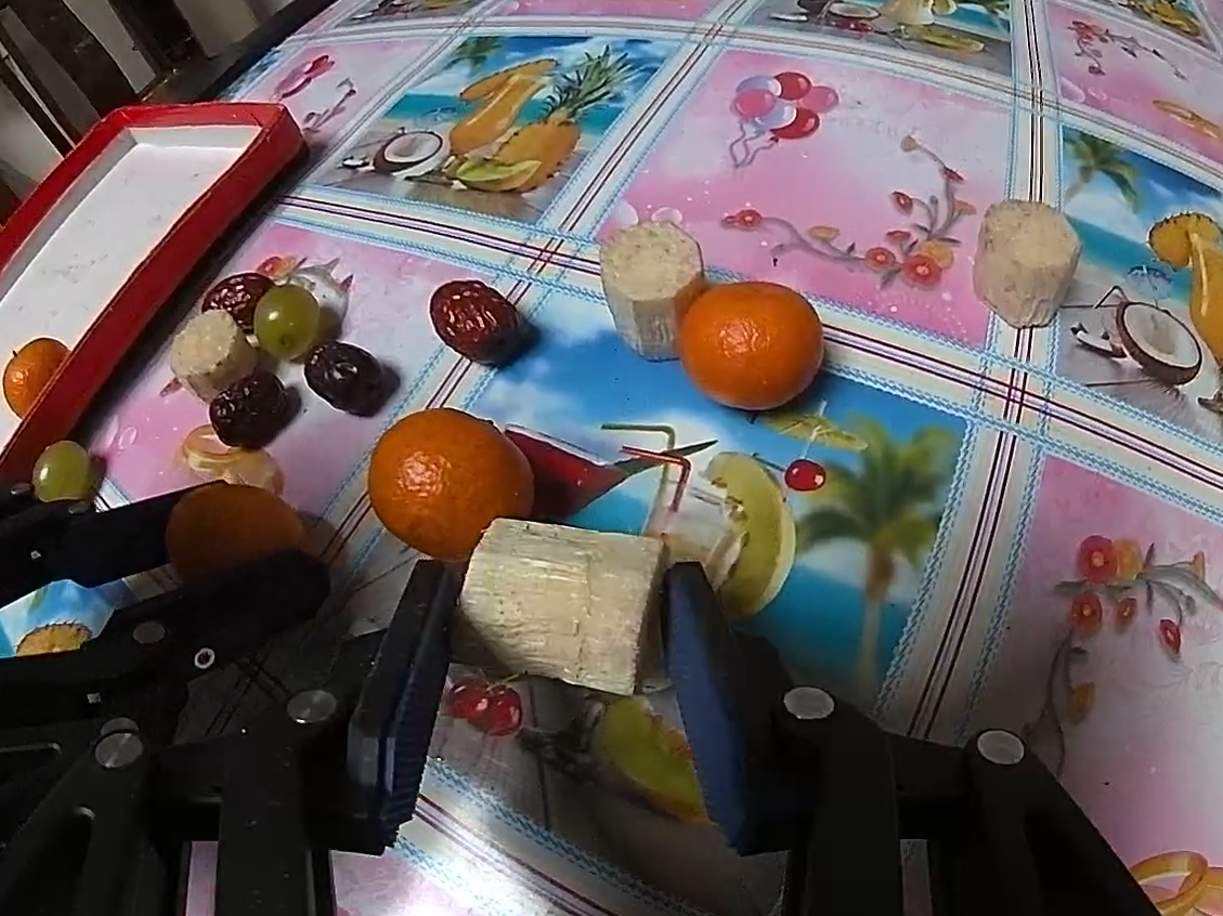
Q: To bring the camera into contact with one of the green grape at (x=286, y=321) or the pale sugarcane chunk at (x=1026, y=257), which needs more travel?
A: The green grape
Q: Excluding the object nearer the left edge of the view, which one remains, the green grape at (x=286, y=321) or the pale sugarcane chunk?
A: The pale sugarcane chunk
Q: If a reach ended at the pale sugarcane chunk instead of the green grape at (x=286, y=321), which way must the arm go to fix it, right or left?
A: Left
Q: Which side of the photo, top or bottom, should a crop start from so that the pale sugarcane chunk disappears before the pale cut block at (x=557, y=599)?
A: Top
